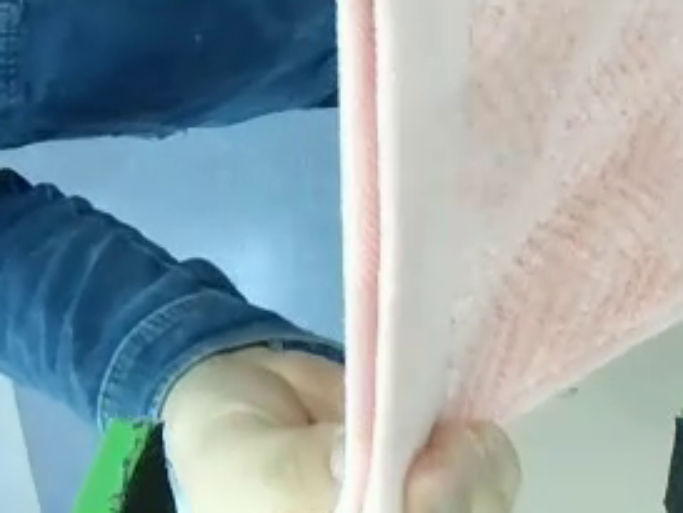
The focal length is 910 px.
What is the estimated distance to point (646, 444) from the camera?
0.640m

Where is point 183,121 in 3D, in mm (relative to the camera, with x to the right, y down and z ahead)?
(-105, -88, 594)

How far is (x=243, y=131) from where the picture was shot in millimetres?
2145

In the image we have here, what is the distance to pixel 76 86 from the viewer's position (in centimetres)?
50.2

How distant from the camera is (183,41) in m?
0.529

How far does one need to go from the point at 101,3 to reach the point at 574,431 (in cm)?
46.1

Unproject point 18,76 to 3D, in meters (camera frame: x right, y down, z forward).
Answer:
(-0.179, -0.096, 0.473)

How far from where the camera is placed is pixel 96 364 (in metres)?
0.388

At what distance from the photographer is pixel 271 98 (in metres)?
0.617

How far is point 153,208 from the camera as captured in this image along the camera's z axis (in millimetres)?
2475

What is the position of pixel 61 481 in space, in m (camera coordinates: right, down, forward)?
(-1.074, 0.865, 3.306)

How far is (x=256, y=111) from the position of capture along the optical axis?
0.626 metres

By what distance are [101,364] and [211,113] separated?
0.258 m

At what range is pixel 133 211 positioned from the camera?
8.349ft
